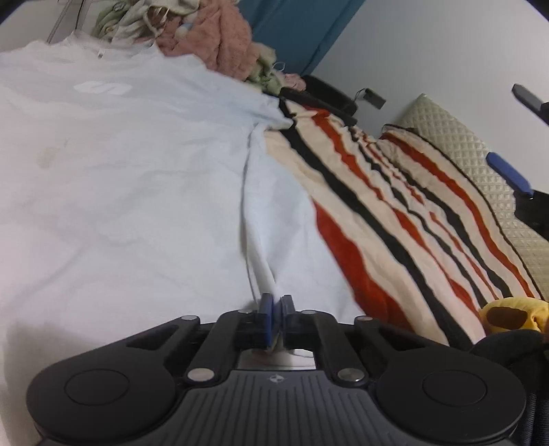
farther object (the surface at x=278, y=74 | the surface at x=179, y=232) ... surface at x=278, y=74
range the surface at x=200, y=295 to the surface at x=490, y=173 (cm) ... 159
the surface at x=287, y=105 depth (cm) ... 67
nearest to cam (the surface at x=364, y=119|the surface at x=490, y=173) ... surface at x=490, y=173
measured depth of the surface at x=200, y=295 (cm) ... 15
